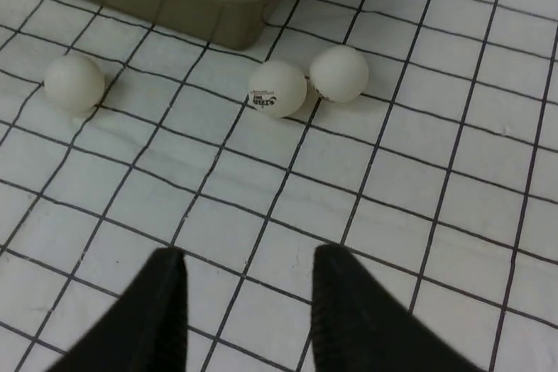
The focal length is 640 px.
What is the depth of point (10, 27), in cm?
50.3
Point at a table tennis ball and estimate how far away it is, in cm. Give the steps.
Position in the image: (276, 86)
Edges: (251, 75), (303, 101)
Size in the image = √((303 − 251)² + (101 − 75)²) = 58 px
Real size ≈ 3.9 cm
Distance = focal length × real size / size in the image = 640 × 3.9 / 58 = 43.0 cm
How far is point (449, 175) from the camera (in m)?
0.417
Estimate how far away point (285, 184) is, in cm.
41.6
